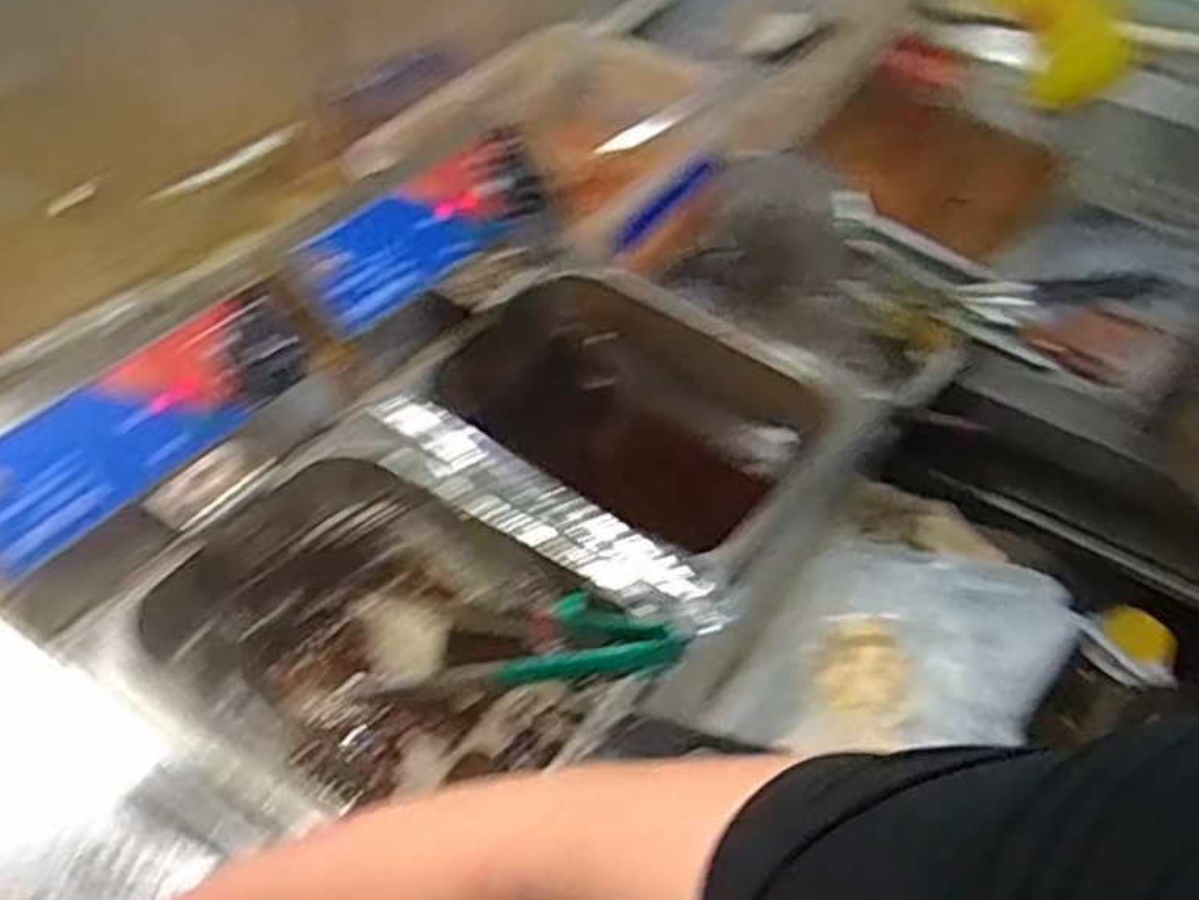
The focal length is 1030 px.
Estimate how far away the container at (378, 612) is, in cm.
74.4
